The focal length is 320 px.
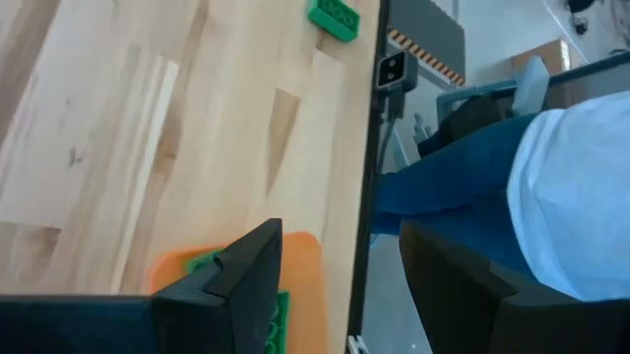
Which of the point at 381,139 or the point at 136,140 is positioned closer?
the point at 136,140

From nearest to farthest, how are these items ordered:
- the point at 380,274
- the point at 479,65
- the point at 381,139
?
the point at 381,139 < the point at 380,274 < the point at 479,65

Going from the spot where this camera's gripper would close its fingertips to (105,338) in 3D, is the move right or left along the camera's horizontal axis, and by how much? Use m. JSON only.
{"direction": "left", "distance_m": 0.034}

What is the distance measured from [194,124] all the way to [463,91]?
3.551 feet

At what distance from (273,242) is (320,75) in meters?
0.317

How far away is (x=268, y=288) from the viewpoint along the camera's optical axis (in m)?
0.084

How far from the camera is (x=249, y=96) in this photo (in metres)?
0.314

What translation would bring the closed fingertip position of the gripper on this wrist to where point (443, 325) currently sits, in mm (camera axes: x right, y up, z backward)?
(21, -17, 31)

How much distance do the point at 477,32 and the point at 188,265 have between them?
2.825 metres

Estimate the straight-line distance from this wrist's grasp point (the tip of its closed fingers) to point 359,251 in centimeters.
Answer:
27.1

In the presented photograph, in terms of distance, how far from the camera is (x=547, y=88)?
999 millimetres

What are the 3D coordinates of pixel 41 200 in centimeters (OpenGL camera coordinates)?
(-18.6, -1.4, -21.3)

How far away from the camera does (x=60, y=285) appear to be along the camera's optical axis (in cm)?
21.3

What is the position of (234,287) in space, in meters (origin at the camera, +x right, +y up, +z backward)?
(-0.016, -0.021, -0.061)

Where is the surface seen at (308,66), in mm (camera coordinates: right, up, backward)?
(-10, 129, -362)

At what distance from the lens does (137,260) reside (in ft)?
0.791

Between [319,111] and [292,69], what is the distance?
0.054m

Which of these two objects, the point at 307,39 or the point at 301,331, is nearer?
the point at 301,331

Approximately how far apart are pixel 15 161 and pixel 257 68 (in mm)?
206

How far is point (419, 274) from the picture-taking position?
3.56 inches

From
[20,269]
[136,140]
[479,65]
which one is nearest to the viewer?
[20,269]

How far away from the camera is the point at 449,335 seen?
76 mm

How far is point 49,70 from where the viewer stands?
224 millimetres

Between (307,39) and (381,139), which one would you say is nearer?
(307,39)

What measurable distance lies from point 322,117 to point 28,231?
27.3cm

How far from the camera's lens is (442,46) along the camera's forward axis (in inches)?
83.23

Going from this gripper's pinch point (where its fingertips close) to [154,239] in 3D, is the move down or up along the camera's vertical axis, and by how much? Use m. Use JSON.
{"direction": "down", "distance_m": 0.028}
